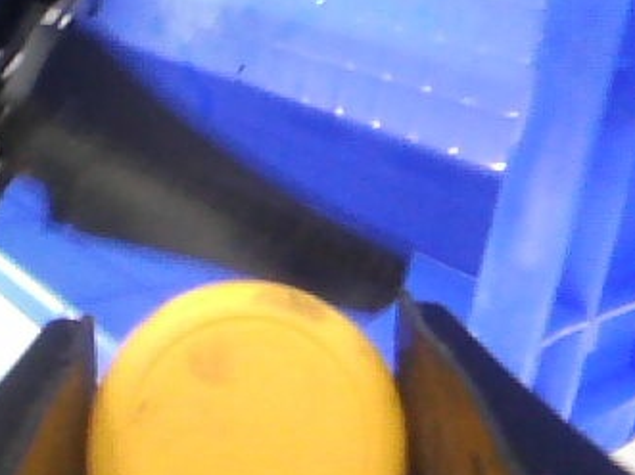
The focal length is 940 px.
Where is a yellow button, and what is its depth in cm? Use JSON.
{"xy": [248, 437], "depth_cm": 9.5}
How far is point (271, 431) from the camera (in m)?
0.095
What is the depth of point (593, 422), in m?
0.190
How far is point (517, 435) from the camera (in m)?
0.078
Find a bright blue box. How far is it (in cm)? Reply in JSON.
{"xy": [618, 167], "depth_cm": 17.0}
